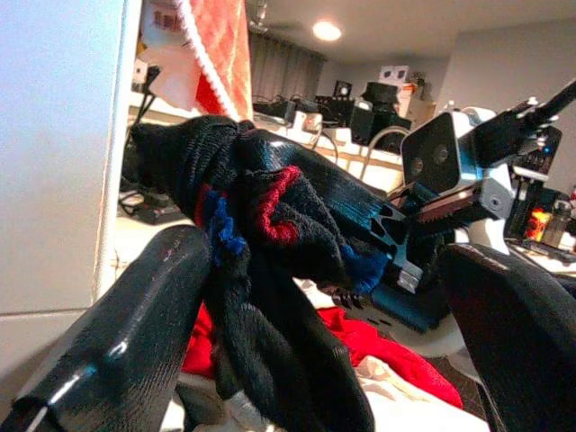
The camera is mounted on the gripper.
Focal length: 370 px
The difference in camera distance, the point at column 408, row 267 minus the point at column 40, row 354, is -14.4 centimeters.
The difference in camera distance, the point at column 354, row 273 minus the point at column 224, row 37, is -23.5 centimeters.
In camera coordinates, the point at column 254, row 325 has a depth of 9.5 centimeters.
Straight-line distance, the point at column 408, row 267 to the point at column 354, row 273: 3.2 centimeters.
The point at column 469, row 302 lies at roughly 9.0 centimeters from the camera.
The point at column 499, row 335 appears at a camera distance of 7.7 centimeters.
